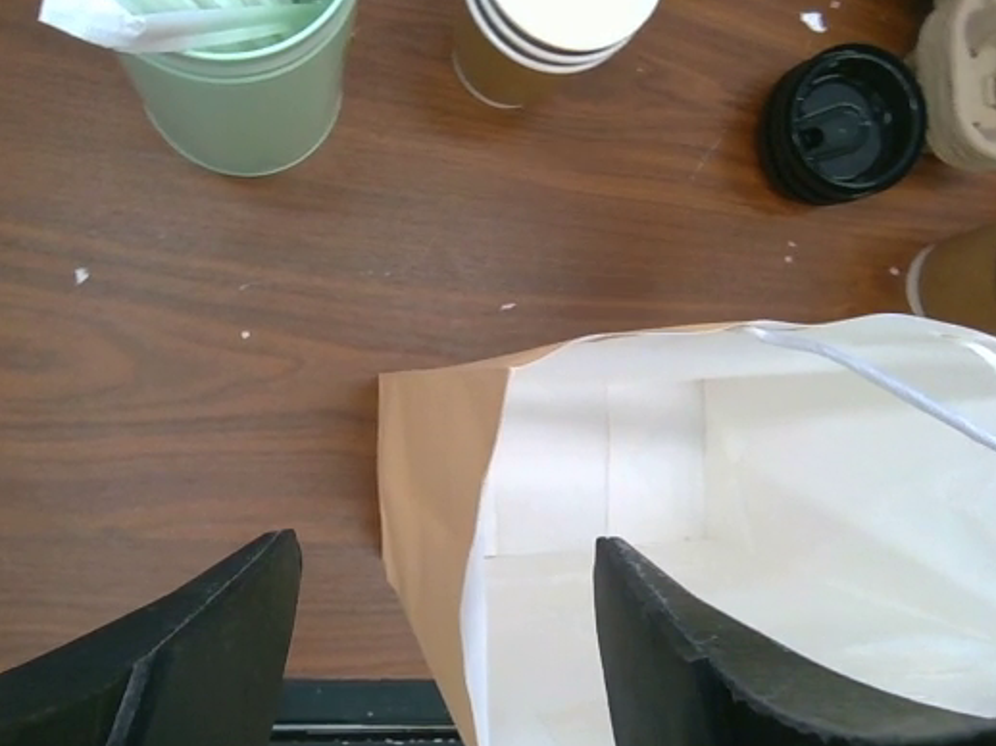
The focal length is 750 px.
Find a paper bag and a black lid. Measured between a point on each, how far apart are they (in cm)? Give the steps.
Paper bag: pixel (864, 487), depth ~ 33.2 cm
Black lid: pixel (846, 133), depth ~ 45.6 cm
Difference in the image plane ~ 21.4 cm
Depth difference = 45.6 - 33.2 = 12.4 cm
Straight-line distance = sqrt(difference in the image plane**2 + depth difference**2) = sqrt(21.4**2 + 12.4**2) = 24.7 cm
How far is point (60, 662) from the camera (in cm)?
8.4
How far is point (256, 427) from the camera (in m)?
0.418
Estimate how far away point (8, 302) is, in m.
0.384
